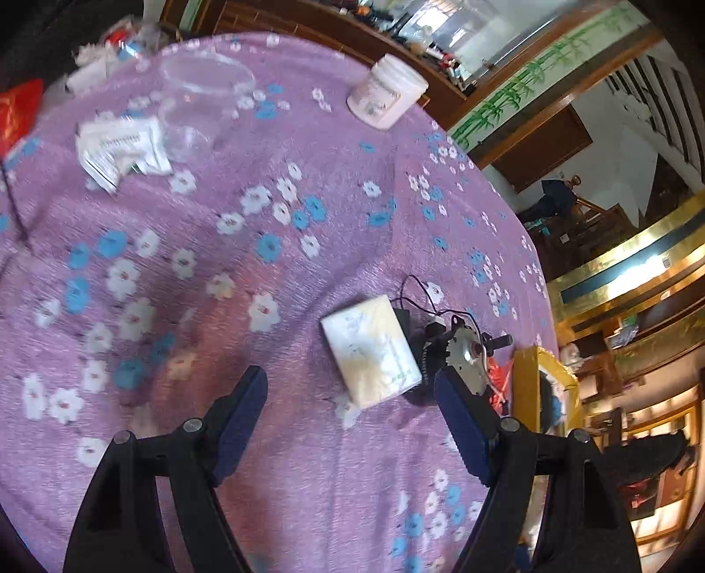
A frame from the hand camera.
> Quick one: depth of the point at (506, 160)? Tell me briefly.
The point at (506, 160) is at a depth of 379.0 cm.
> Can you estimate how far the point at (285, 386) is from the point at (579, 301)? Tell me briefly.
The point at (285, 386) lies at a distance from the point at (579, 301) of about 233.1 cm.
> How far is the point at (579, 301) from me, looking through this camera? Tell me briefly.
The point at (579, 301) is at a depth of 157.9 cm.
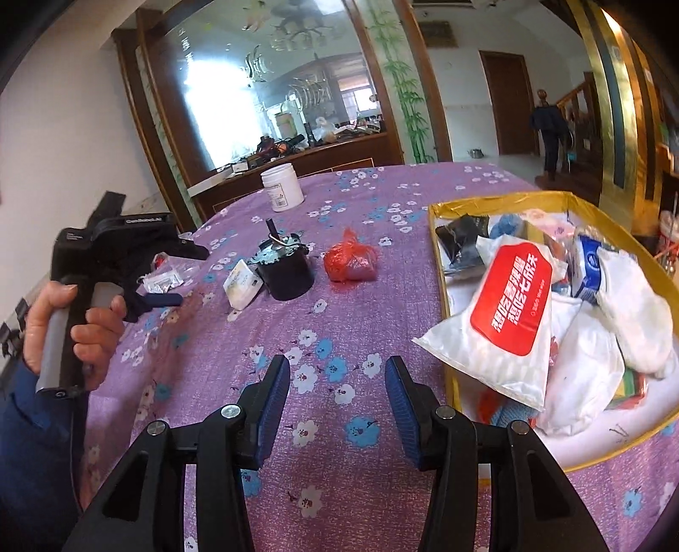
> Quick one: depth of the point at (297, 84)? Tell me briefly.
The point at (297, 84) is at a depth of 107.0 cm.
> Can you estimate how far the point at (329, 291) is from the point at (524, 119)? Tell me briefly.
The point at (329, 291) lies at a distance from the point at (524, 119) of about 533.7 cm.
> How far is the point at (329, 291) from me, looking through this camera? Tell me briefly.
The point at (329, 291) is at a depth of 28.8 cm.
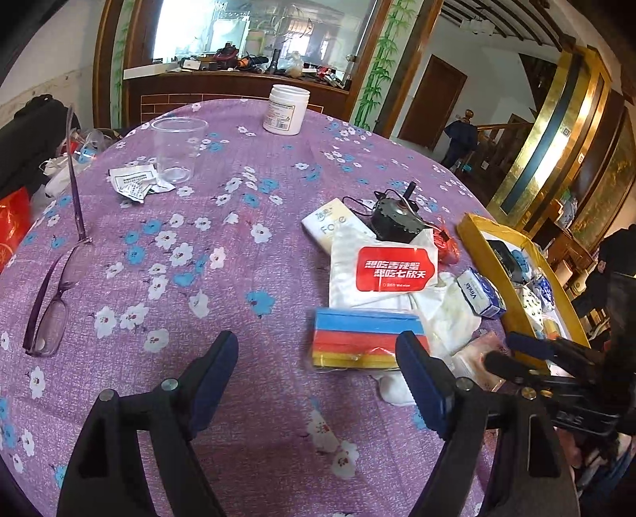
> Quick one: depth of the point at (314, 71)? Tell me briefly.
The point at (314, 71) is at a depth of 91.2 cm.
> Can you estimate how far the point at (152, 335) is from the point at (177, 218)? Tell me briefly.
The point at (152, 335) lies at a distance from the point at (177, 218) of about 13.4 cm.
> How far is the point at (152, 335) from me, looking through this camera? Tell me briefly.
The point at (152, 335) is at a depth of 14.1 cm.
